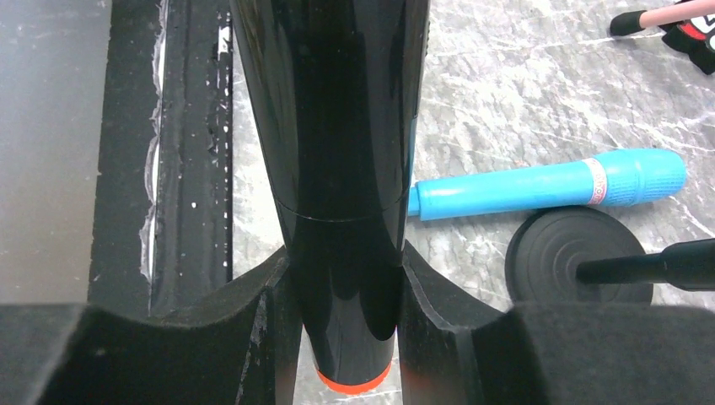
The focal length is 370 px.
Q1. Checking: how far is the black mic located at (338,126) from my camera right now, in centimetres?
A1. about 7.4cm

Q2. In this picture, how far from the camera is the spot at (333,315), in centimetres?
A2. about 11.5cm

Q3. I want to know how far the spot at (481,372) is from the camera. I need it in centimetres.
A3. about 4.5cm

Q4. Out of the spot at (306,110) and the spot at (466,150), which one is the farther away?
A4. the spot at (466,150)

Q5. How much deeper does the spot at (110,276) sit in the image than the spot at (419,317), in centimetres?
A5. about 22.8cm

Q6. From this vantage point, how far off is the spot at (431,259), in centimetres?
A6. about 30.0cm

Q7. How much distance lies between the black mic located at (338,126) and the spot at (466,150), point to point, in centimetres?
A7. about 26.7cm

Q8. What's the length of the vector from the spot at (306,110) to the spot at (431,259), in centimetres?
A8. about 24.6cm

